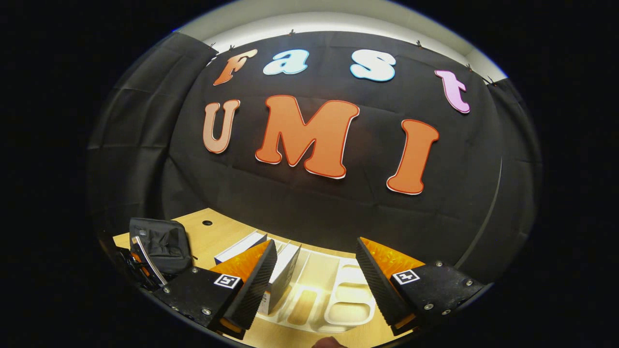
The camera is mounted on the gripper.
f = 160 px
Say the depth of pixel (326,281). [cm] 34.9 cm.
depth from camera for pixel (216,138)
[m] Depth: 0.662 m.
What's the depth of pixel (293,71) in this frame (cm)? Roughly 50.1 cm.
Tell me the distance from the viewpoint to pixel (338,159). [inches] Pixel (338,159) sits about 20.4 in away.
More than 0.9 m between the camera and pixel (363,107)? no
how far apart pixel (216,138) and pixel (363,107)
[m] The distance is about 0.692 m.
